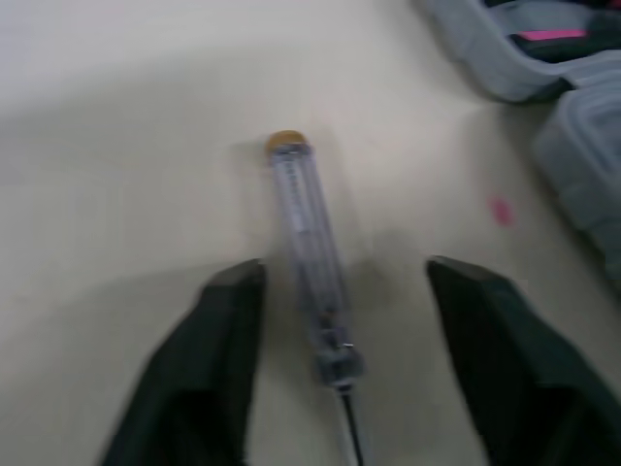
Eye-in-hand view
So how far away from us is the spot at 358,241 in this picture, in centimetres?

around 11.0 cm

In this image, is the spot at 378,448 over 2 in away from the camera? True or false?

true

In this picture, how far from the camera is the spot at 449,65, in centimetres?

around 14.3 cm

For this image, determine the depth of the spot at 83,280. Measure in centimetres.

around 9.6 cm

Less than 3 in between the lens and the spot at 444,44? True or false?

false

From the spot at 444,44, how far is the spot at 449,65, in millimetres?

around 11 mm

